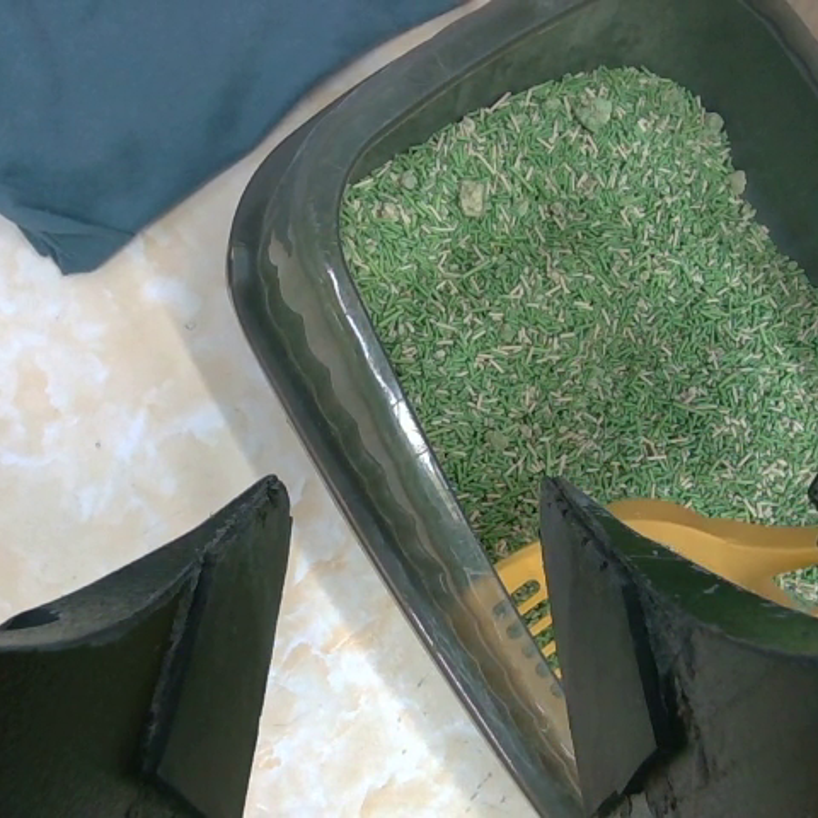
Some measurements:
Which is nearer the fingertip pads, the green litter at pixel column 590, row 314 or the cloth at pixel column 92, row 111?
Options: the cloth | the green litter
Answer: the green litter
